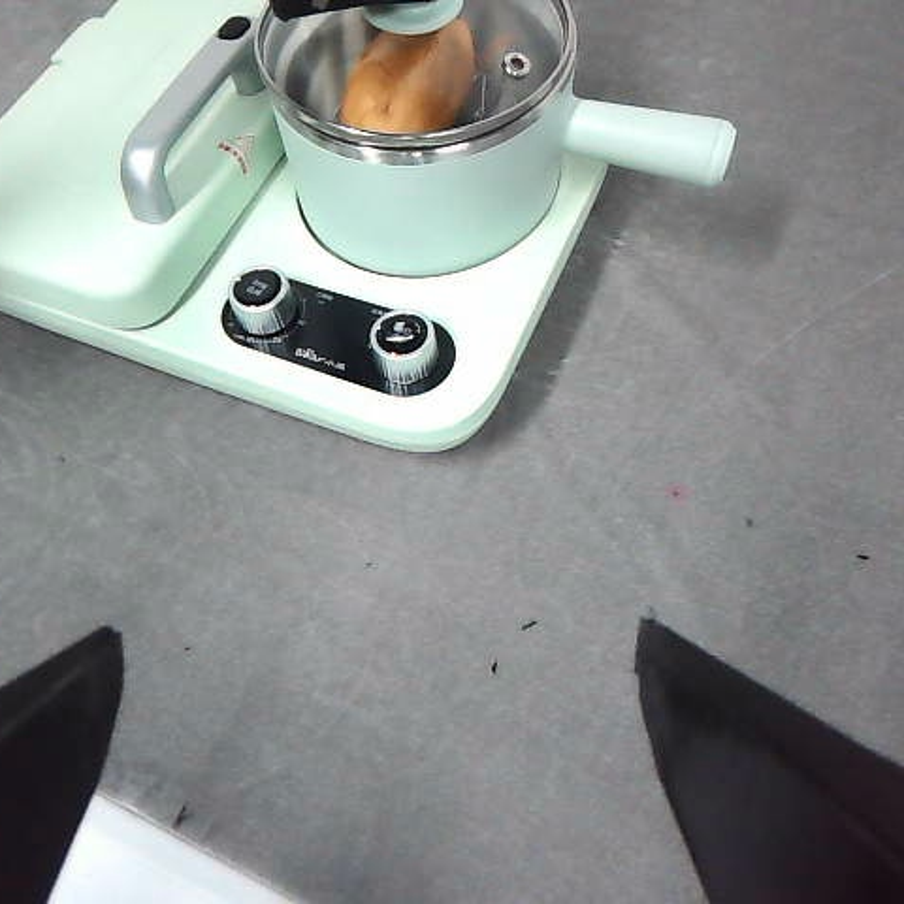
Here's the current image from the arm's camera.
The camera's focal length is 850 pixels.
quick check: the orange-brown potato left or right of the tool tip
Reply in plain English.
The lateral correction needed for the orange-brown potato is to the right.
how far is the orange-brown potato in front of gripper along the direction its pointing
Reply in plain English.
The remaining forward travel before the fingers are even with the orange-brown potato is 36.2 centimeters.
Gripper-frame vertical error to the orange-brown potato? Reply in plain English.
Seen from the wrist camera, the orange-brown potato sits off the gripper axis vertically, at 8.9 centimeters up.
